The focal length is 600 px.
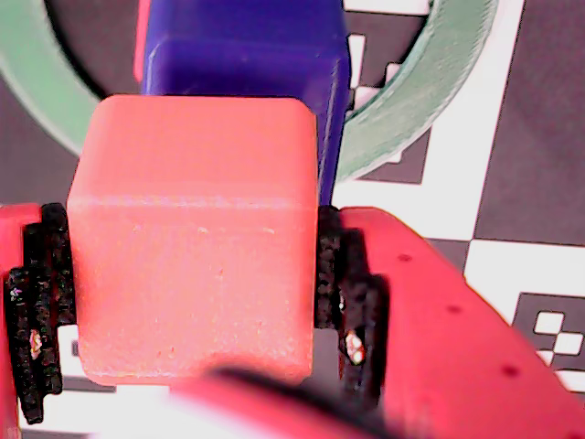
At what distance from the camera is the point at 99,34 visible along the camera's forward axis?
0.119 m
